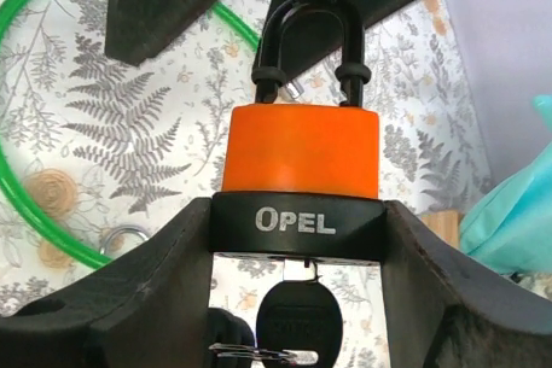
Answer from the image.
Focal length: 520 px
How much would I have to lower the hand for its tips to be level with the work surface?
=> 30.1 cm
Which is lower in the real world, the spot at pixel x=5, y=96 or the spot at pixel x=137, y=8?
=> the spot at pixel x=5, y=96
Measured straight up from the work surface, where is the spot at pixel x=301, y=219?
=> 31.6 cm
